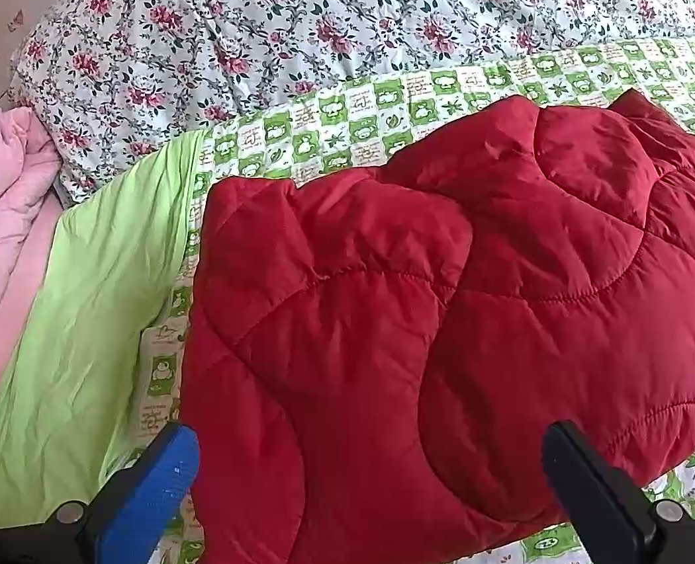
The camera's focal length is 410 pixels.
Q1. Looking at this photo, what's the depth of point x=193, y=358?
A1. Approximately 24.9 centimeters.

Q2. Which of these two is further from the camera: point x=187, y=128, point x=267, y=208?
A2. Point x=187, y=128.

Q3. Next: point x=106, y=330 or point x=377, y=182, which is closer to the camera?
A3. Point x=377, y=182.

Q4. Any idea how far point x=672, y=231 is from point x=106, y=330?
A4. Approximately 56.7 centimeters.

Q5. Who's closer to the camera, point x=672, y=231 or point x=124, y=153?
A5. Point x=672, y=231.

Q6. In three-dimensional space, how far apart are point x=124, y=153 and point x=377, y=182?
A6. Approximately 47.3 centimeters.

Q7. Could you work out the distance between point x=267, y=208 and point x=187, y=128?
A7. Approximately 37.1 centimeters.

